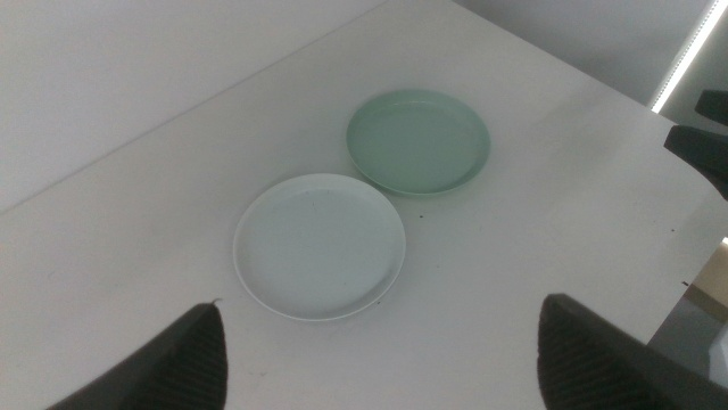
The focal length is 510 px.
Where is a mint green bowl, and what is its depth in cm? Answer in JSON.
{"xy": [418, 138], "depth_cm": 66.9}
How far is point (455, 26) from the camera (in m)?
0.809
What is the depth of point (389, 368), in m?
0.498
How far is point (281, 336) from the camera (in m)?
0.516
